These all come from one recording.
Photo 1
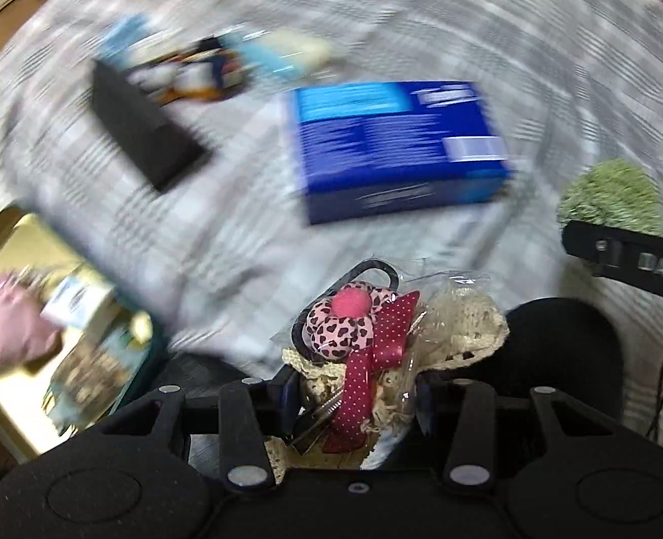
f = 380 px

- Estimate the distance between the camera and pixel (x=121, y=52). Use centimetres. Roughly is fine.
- 32 cm
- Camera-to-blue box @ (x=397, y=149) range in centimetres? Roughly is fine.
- 23 cm
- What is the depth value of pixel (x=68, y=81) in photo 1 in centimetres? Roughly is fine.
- 33 cm
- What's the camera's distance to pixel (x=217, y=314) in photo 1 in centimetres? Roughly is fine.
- 28 cm
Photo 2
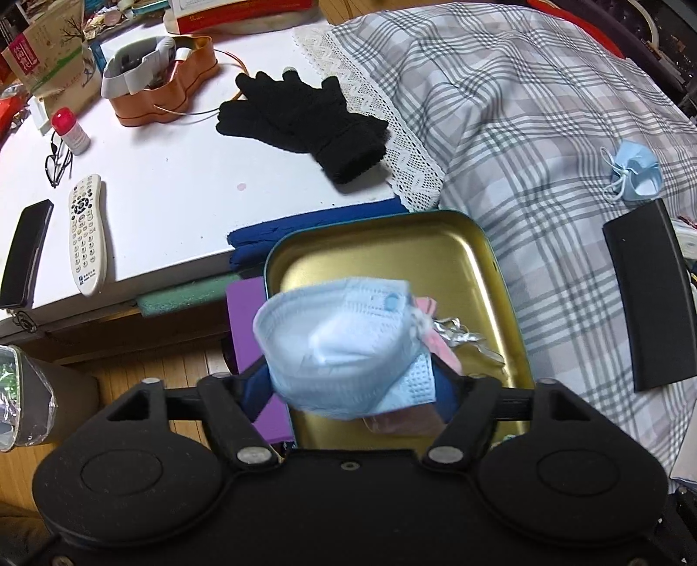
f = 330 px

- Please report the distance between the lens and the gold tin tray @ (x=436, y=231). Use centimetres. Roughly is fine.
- 30 cm
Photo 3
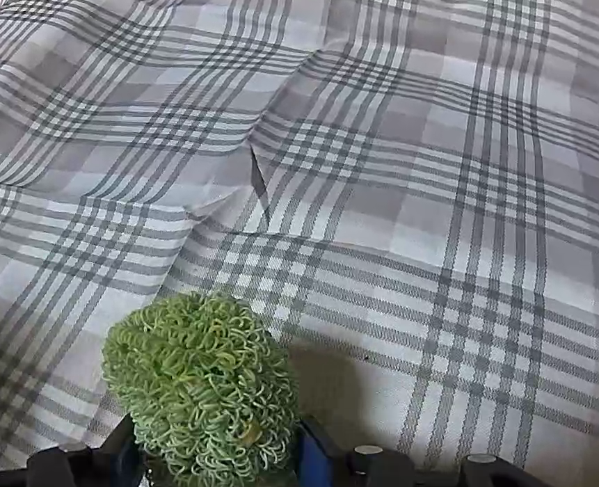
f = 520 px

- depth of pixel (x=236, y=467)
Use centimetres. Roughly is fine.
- 11 cm
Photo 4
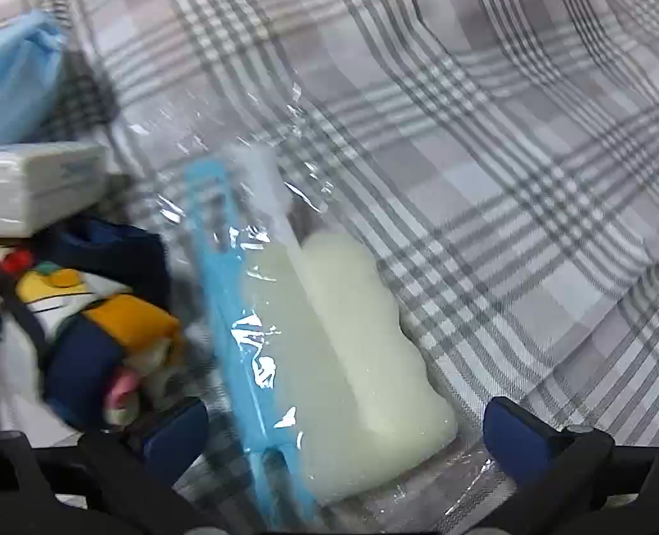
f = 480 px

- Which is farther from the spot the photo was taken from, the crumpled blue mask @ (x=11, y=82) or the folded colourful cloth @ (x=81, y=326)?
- the crumpled blue mask
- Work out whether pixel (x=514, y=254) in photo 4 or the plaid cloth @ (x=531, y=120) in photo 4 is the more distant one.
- the plaid cloth @ (x=531, y=120) in photo 4
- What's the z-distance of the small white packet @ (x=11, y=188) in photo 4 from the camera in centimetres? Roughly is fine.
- 12 cm
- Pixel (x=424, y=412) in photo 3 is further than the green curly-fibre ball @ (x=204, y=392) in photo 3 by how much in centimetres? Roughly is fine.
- 6 cm
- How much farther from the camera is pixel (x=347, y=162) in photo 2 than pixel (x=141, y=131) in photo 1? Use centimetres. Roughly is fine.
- 4 cm
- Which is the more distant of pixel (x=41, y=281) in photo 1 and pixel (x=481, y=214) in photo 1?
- pixel (x=41, y=281) in photo 1
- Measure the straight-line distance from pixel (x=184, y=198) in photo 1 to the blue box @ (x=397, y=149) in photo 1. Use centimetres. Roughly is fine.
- 17 cm
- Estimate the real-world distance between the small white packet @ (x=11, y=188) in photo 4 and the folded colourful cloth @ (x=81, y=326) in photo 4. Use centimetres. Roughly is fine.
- 5 cm
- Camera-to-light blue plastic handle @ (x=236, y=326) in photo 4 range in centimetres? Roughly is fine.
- 15 cm
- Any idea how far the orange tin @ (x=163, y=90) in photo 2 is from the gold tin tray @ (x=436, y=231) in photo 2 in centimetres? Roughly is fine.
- 37 cm
